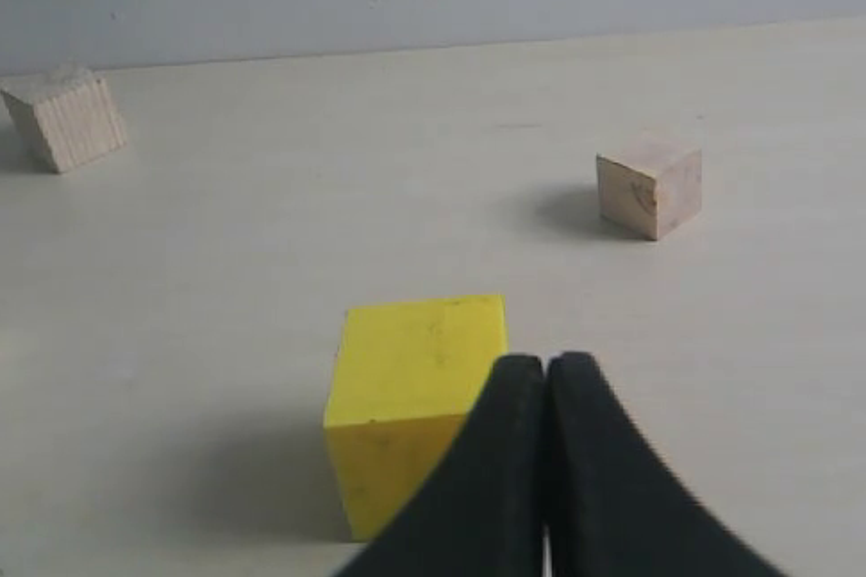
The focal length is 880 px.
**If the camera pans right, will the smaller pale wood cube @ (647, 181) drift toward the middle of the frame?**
yes

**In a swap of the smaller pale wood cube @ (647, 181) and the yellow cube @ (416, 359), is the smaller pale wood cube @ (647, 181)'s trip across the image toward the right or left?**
left

